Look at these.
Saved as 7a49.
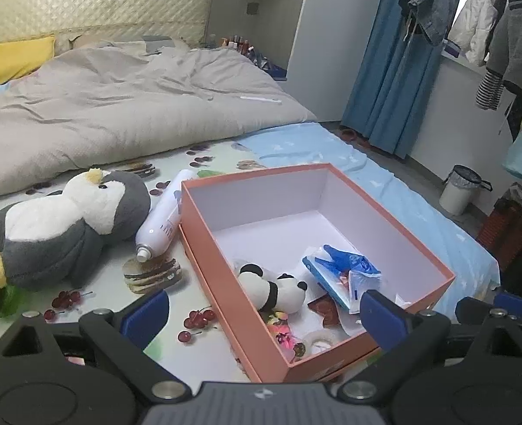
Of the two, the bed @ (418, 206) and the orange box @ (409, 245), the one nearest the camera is the orange box.
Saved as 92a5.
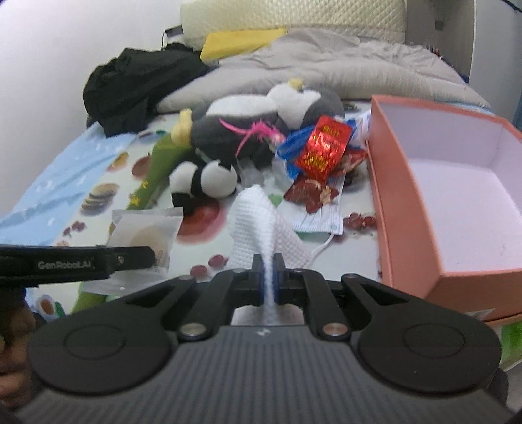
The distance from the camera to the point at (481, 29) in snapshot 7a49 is 1.129 metres.
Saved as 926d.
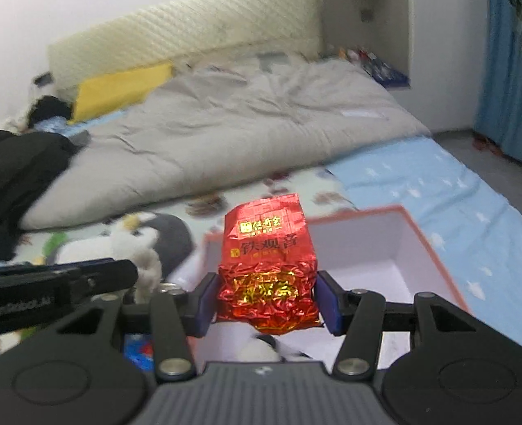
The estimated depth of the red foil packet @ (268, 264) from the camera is 0.147 metres.
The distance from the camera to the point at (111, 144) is 0.937 metres.
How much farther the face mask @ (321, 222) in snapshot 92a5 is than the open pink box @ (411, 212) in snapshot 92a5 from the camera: 0.137 metres.
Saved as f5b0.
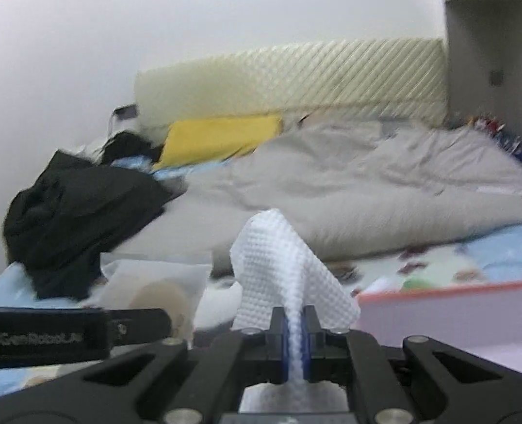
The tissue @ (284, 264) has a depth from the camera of 0.155 metres.
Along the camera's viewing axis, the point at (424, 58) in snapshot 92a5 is 0.902 metres out.
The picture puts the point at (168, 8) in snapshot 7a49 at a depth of 1.680 metres.
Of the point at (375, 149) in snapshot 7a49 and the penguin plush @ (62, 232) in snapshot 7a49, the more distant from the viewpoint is the point at (375, 149) in snapshot 7a49.
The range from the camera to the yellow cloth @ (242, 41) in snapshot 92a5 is 1.489 metres.
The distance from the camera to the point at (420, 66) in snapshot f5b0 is 1.798 metres.
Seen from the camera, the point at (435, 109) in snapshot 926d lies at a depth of 1.780 metres.
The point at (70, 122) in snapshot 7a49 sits 0.725 metres from the camera.
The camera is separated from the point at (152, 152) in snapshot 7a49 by 0.766 metres.
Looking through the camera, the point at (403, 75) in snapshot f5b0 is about 1.829 metres away.
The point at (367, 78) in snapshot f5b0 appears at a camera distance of 1.869 metres.
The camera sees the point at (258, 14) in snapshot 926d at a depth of 1.626 metres.
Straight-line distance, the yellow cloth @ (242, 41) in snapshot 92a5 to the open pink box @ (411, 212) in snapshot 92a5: 1.793 metres.
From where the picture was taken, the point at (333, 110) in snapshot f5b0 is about 1.960 metres away.
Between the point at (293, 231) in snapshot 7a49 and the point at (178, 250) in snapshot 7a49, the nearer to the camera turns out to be the point at (178, 250) in snapshot 7a49.
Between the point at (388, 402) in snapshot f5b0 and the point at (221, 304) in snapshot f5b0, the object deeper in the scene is the point at (221, 304) in snapshot f5b0.
